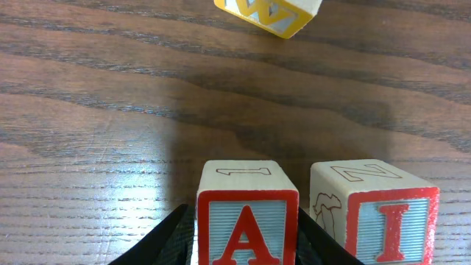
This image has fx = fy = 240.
(1) What lateral offset do the fingertips have to make up to be aligned with the block at (x=246, y=193) (cm)?
Solution: 0.4 right
(2) Find the distance between the block at (x=246, y=193) and the camera. Measure in cm. Leave out the unit.
Solution: 6.9
(3) For the block at (x=246, y=193), give the up-or-down offset from the gripper's boresight in the wrist image. Measure in cm.
Solution: 2.6 up
